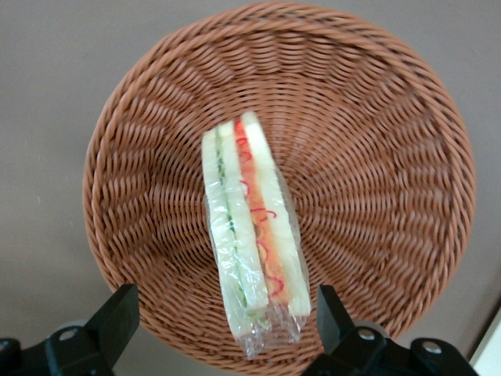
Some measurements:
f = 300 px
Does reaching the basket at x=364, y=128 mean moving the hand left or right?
Hmm, right.
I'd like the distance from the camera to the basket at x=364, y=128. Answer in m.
About 0.252 metres.
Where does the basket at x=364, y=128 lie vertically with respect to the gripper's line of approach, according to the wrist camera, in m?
Estimate: 0.089 metres up.
